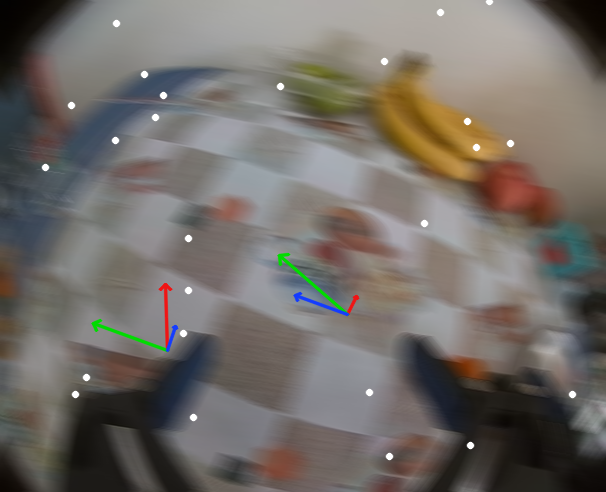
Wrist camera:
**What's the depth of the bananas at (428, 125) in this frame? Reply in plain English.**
214 millimeters.

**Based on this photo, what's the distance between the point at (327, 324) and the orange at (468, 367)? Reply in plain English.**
Approximately 115 millimeters.

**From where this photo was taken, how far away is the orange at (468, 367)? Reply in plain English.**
That's 130 millimeters.

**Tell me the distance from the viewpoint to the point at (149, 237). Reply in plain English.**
Maybe 164 millimeters.

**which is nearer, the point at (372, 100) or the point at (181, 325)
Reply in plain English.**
That would be the point at (181, 325).

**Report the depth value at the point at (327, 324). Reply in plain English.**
Roughly 161 millimeters from the viewpoint.

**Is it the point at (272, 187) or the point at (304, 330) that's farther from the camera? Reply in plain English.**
The point at (272, 187) is further.

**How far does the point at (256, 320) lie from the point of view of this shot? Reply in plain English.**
The depth is 155 millimeters.

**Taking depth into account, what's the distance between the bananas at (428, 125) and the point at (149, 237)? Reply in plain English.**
Straight line: 319 millimeters.

